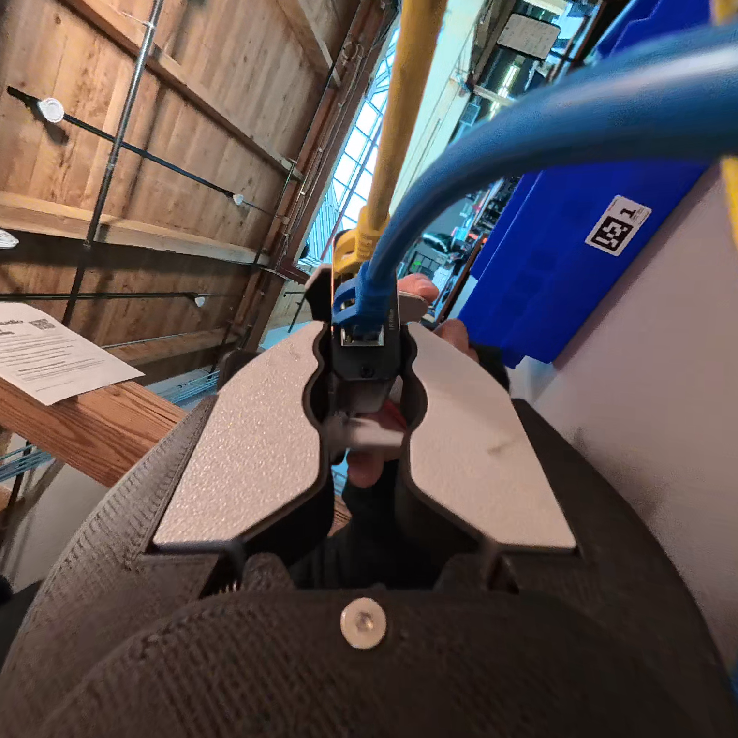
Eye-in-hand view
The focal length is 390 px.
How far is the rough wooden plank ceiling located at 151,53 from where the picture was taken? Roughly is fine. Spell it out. two hundred forty-one centimetres
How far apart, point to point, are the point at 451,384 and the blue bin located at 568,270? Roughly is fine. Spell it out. twenty-nine centimetres
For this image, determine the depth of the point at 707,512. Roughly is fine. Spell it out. sixteen centimetres
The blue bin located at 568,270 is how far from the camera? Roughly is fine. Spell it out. thirty-three centimetres
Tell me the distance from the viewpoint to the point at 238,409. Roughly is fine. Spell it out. nine centimetres
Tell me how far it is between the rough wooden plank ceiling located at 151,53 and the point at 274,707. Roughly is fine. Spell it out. three hundred forty-four centimetres
